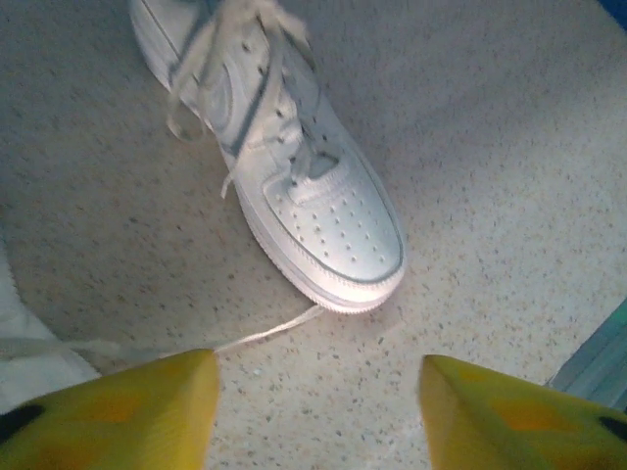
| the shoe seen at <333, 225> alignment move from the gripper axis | 1cm to the right, 2cm down |
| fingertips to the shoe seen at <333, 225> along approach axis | 13cm |
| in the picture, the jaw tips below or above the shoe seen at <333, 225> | below |
